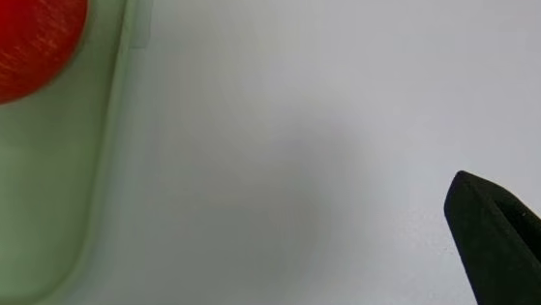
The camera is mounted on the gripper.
Operator: distance from camera to the spot at pixel (62,3)? Answer in centimetres.
Robot: about 19.6 cm
Operator: If I'm looking through this camera, how far away is the spot at pixel (371,83)? Answer in centimetres.
Robot: about 23.9 cm
Operator: So how far away from us is the spot at pixel (254,84) in this picture? Answer in centimetres.
Robot: about 23.9 cm
Operator: How far off is the spot at pixel (62,3) from the spot at pixel (302,83)? Answer in centimetres.
Robot: about 9.1 cm
Operator: What's the depth of the spot at pixel (338,254) in this frame? Answer in centimetres.
Robot: about 22.7 cm
Operator: How far does the spot at pixel (371,83) sit from the spot at pixel (338,254)? Answer in centimetres.
Robot: about 6.2 cm
Operator: Please report the distance between the lens and the spot at pixel (8,169). Answer in centimetres.
Robot: about 23.0 cm
Operator: Distance of the spot at pixel (254,84) relative to the spot at pixel (8,169)? Answer in centimetres.
Robot: about 9.9 cm
